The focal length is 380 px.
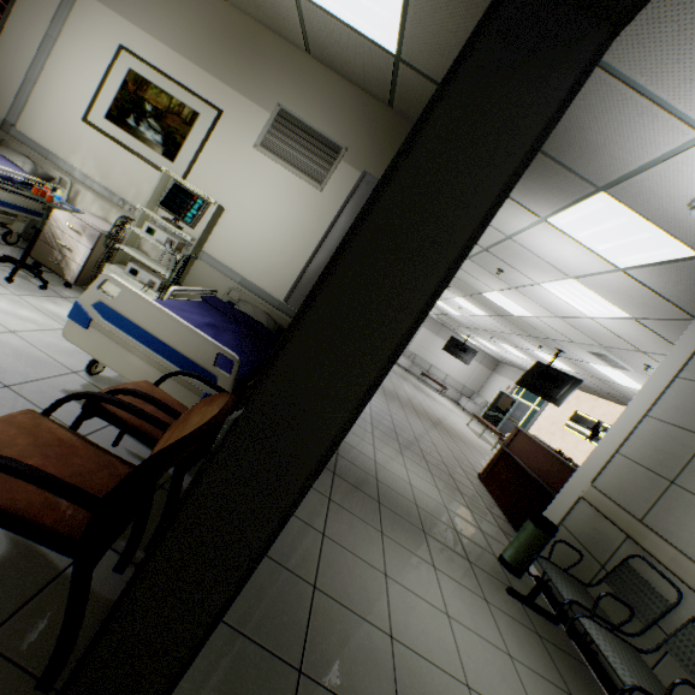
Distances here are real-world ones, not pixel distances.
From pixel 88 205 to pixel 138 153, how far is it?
81cm

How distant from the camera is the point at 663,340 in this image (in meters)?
5.40

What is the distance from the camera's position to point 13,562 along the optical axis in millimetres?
1294

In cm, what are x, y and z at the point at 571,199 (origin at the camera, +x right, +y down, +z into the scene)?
(205, -136, 362)

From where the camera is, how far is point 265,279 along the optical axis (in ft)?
13.9

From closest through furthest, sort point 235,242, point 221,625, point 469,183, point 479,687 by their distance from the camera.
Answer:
1. point 469,183
2. point 221,625
3. point 479,687
4. point 235,242

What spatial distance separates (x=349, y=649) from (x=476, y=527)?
10.6ft

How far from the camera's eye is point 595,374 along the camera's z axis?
994cm

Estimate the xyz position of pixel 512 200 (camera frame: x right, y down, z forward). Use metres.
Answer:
(1.80, -1.60, 4.29)

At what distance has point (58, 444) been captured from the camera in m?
1.26

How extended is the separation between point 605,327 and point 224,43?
6.55m

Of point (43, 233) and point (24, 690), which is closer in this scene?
point (24, 690)

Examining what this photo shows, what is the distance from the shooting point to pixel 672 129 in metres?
2.37

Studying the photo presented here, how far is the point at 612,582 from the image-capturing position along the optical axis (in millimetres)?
3284

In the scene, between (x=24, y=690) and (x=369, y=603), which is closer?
(x=24, y=690)

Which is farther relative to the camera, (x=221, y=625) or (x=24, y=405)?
(x=24, y=405)

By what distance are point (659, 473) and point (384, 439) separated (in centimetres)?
314

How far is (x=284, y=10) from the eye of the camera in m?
3.54

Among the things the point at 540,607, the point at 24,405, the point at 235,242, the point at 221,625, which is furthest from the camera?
the point at 235,242

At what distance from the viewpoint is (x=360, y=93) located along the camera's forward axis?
159 inches

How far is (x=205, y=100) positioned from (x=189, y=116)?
9.2 inches

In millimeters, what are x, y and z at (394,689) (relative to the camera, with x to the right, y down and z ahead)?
(220, 1602, 1783)

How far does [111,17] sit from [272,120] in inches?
79.9
